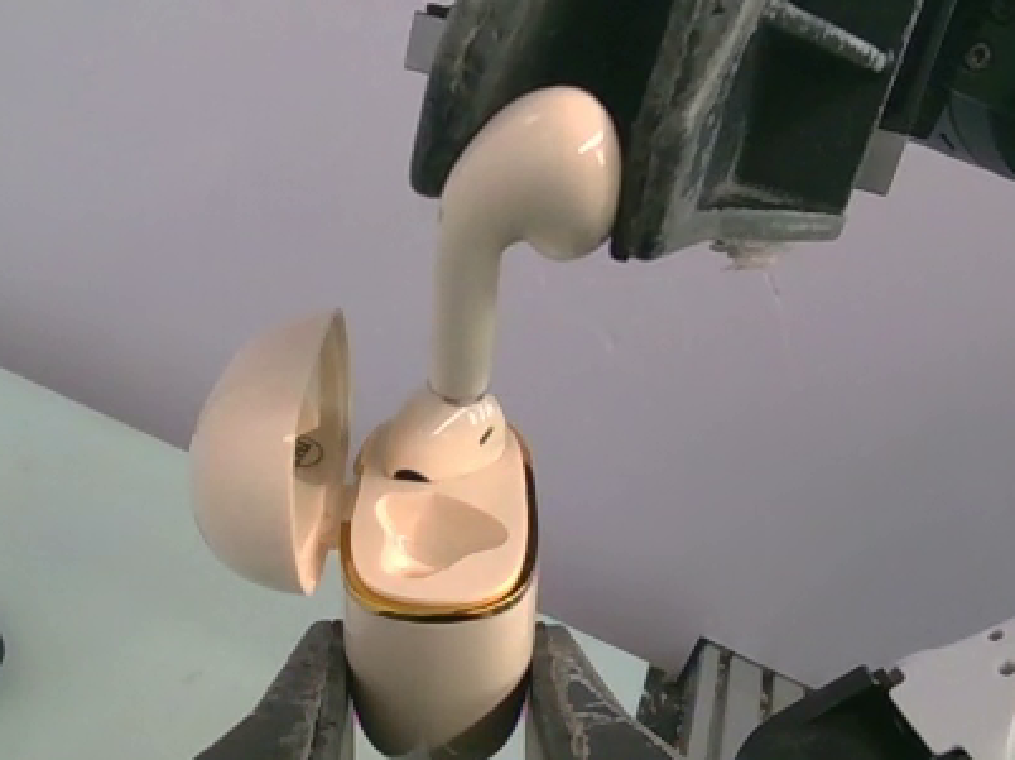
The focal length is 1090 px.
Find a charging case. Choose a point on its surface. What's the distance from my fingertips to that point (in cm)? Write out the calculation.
Where the fingertips would meet: pixel (451, 646), depth ~ 14.9 cm
Charging case: pixel (435, 539), depth ~ 11.9 cm
Forward = object depth - fingertip depth = 11.9 - 14.9 = -3.0 cm
Right of the fingertips ~ -0.1 cm
Down from the fingertips ~ -1.5 cm
Distance = sqrt(forward**2 + right**2 + down**2) = sqrt((-3.0)**2 + (-0.1)**2 + (-1.5)**2) = 3.4 cm
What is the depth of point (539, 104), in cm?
9.2
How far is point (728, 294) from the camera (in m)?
0.642
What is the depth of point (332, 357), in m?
0.126
